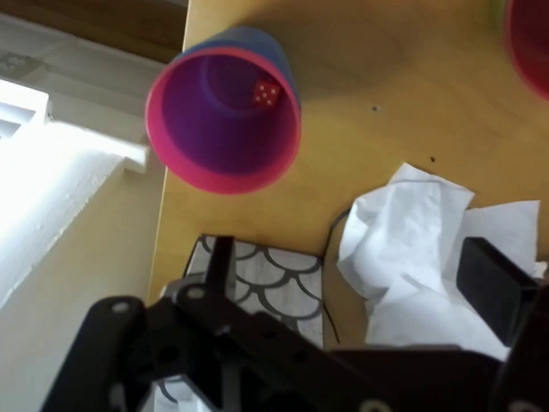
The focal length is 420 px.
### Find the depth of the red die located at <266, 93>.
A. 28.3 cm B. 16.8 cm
A

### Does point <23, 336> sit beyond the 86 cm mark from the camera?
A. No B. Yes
A

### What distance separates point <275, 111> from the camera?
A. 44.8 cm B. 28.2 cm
B

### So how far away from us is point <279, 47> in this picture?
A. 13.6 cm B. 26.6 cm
B

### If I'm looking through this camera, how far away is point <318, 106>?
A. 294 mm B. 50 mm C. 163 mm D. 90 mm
A

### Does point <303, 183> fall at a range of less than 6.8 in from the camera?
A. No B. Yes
A

